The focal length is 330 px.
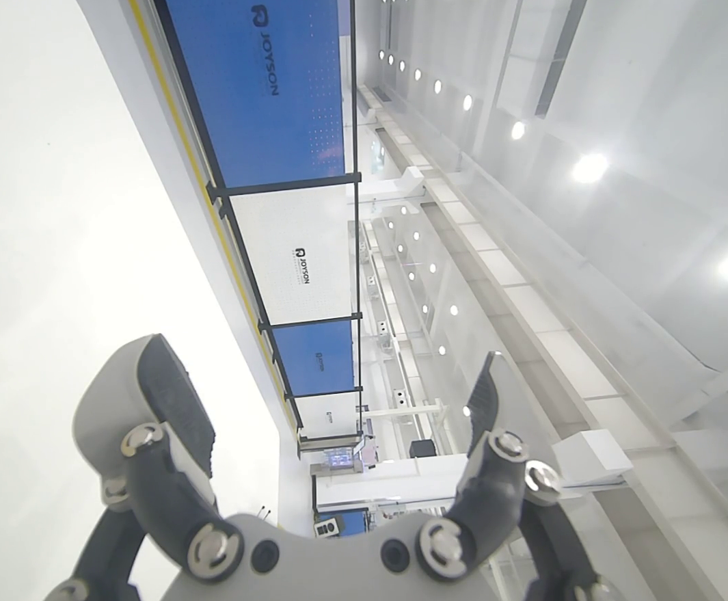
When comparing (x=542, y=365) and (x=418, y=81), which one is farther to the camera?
(x=418, y=81)

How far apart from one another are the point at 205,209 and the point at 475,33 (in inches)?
196.91

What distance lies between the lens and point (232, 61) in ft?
6.208

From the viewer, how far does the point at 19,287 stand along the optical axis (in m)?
0.188

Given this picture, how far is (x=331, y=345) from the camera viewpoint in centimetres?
291.6

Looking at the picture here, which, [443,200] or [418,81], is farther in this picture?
[418,81]

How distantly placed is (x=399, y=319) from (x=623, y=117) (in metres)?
4.178

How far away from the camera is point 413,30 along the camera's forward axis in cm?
664.5

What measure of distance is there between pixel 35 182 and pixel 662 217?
3.794 metres

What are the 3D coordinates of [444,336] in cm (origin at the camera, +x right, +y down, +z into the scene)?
(133.0, 60.6, 542.2)

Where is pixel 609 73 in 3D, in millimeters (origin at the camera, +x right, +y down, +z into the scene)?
(2238, -2076, 3257)

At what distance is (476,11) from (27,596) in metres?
6.631

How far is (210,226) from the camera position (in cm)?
213.0

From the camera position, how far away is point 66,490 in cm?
19.7

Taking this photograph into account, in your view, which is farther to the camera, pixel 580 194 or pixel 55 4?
pixel 580 194

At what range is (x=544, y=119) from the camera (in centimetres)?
402.4

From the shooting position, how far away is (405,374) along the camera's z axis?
18.484 ft

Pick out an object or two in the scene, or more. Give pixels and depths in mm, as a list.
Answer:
- panels (267, 92): 2020 mm
